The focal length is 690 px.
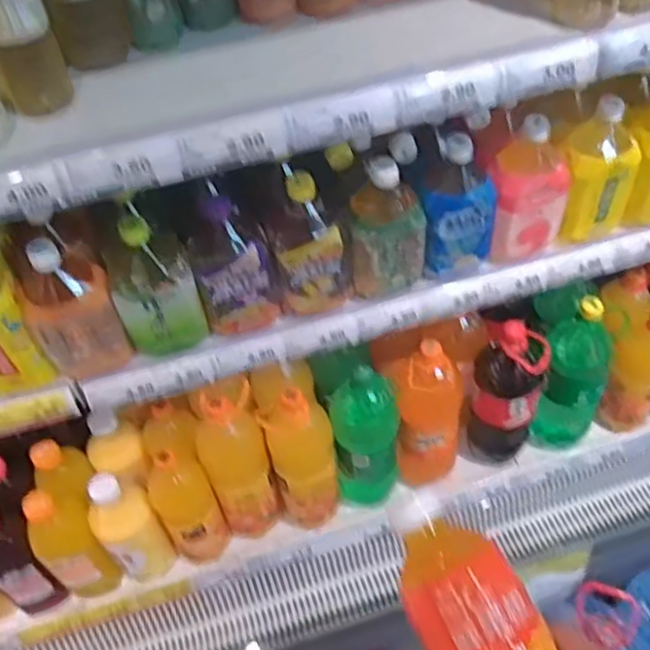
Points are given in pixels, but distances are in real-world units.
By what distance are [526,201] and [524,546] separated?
0.62 m

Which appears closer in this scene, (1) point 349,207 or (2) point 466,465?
(1) point 349,207

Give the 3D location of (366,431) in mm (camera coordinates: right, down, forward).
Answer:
(60, 154, 1004)

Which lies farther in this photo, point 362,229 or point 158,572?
point 158,572

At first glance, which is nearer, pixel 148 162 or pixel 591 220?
pixel 148 162

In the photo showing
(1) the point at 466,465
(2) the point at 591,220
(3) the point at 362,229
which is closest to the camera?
(3) the point at 362,229

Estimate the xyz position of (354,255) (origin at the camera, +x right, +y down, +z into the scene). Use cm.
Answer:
(3.6, -8.4, 83.8)

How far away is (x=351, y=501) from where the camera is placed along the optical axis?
112.4 cm

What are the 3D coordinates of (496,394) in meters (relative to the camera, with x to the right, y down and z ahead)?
(0.256, 0.104, 1.031)

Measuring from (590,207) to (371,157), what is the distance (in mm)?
298

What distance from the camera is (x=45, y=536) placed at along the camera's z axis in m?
0.95

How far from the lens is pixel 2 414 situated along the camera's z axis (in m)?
0.86

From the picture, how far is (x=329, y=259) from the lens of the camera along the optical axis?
2.676ft

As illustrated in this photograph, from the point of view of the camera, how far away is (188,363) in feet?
2.91

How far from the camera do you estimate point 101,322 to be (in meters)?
0.81

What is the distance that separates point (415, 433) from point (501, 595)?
2.205ft

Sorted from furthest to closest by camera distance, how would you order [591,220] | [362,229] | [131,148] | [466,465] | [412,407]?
[466,465] > [412,407] > [591,220] > [362,229] > [131,148]

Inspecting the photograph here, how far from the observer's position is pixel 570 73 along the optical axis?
69.2cm

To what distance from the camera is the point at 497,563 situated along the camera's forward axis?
378 millimetres

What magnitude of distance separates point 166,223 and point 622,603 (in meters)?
0.87

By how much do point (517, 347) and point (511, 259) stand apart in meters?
0.14

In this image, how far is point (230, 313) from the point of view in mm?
853

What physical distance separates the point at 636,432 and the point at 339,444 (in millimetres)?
536
